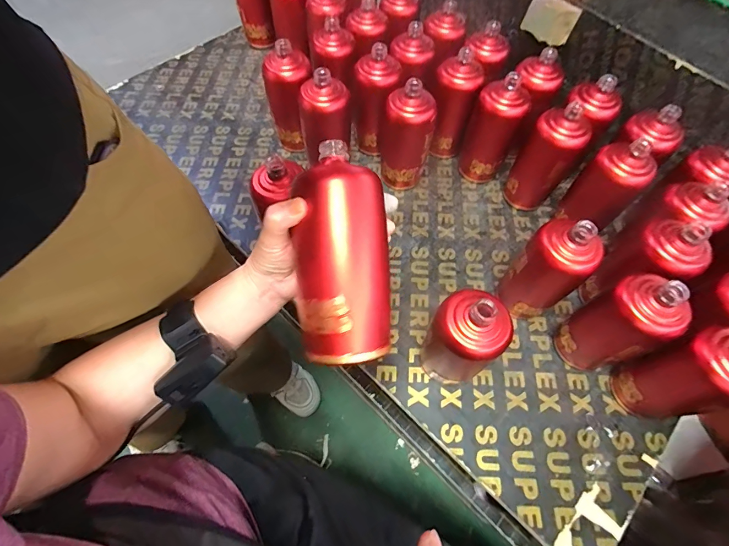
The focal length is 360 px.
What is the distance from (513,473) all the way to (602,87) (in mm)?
581

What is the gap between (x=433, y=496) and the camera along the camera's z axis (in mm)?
893

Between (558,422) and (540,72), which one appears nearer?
(558,422)

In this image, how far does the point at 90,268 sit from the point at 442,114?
584 millimetres

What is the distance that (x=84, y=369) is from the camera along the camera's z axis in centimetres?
33.2

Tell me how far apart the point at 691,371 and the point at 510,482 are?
0.246m

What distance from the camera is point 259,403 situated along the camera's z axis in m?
0.961

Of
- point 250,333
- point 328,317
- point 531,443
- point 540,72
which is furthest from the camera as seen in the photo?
point 540,72

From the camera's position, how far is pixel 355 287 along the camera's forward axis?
1.052ft

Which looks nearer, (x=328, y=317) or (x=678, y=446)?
(x=328, y=317)

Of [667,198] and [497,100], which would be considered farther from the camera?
[497,100]

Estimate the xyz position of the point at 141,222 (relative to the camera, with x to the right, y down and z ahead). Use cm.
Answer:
(-18.8, -4.3, 30.6)

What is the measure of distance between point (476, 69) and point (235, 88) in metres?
0.526

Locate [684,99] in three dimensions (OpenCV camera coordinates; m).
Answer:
(0.673, -0.364, 0.764)

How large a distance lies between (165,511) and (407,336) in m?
0.351

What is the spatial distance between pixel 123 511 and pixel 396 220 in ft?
1.709

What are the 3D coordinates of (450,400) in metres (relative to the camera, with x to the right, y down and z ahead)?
(0.119, 0.178, 0.505)

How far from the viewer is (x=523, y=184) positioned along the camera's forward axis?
0.636 metres

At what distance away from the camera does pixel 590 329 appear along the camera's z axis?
18.84 inches

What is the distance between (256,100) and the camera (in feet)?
2.628

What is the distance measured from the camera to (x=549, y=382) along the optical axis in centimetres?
52.1

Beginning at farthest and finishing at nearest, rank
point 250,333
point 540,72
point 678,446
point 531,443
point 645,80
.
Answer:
1. point 645,80
2. point 678,446
3. point 540,72
4. point 531,443
5. point 250,333

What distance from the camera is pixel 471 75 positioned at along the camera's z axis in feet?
1.960
